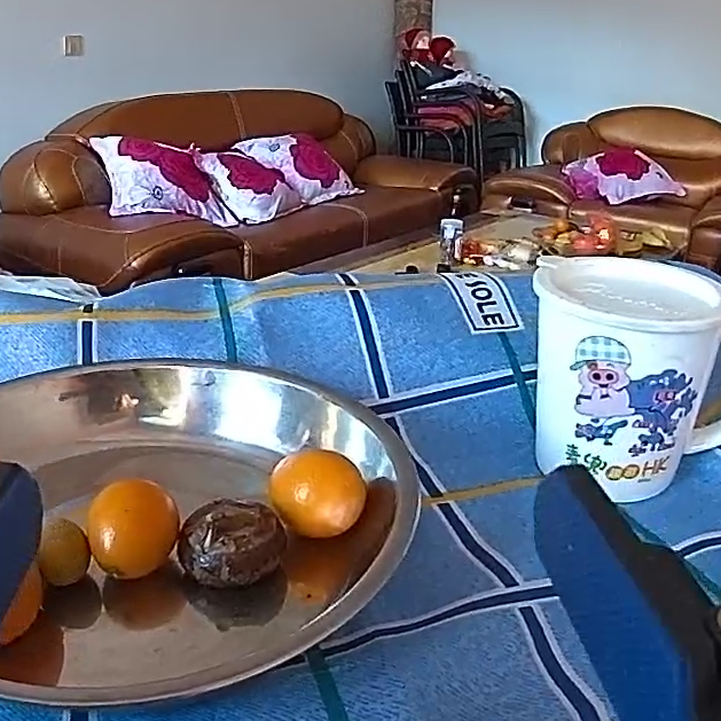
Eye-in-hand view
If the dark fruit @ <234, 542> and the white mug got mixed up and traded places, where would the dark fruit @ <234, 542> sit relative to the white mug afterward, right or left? right
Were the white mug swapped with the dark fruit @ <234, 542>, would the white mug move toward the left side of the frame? yes
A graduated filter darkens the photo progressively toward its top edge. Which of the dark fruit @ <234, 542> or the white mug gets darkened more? the white mug
